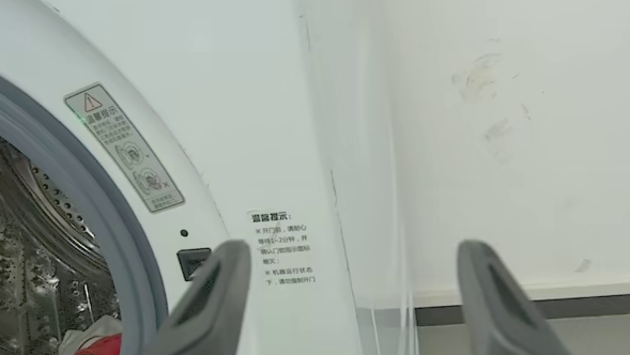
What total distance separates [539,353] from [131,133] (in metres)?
0.28

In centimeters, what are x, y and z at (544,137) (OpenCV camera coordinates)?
(37.8, -6.7, 85.4)

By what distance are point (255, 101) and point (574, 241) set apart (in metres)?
0.80

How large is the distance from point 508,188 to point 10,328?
2.567 feet

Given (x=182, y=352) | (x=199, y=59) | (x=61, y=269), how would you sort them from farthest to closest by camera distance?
(x=61, y=269) > (x=199, y=59) > (x=182, y=352)

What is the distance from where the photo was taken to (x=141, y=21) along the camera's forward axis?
272mm

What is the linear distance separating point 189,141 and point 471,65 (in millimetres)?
658

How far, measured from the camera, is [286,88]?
270mm

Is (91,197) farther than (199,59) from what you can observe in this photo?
Yes

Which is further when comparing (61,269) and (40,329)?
(61,269)

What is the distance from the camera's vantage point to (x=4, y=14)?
0.991 ft

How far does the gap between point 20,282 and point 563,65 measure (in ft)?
2.84

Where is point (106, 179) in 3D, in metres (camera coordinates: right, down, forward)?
(-0.127, 0.001, 0.333)

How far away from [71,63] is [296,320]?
0.20 meters

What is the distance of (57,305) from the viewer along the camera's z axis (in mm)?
746

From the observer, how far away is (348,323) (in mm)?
314

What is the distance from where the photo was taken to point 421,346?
0.95 metres

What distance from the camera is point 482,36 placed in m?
0.83

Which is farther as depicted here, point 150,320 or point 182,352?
point 150,320

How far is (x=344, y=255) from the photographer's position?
0.985ft

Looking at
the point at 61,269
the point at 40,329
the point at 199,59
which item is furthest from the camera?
the point at 61,269

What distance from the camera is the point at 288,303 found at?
0.32 m

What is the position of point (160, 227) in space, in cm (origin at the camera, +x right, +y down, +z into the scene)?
(-9.6, 3.1, 33.7)
